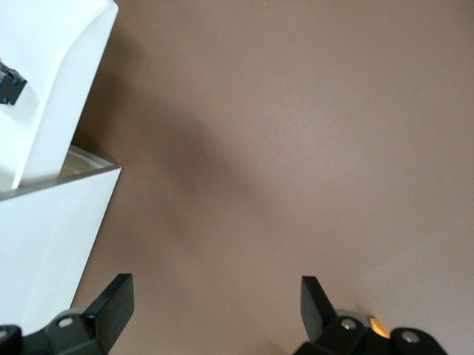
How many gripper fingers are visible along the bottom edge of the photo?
Two

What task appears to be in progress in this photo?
Unclear; possibly approaching a white box-like object

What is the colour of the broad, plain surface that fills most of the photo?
The surface is brown.

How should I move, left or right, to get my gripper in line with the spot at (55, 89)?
left

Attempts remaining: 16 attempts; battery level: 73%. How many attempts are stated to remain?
There are 16 attempts remaining.

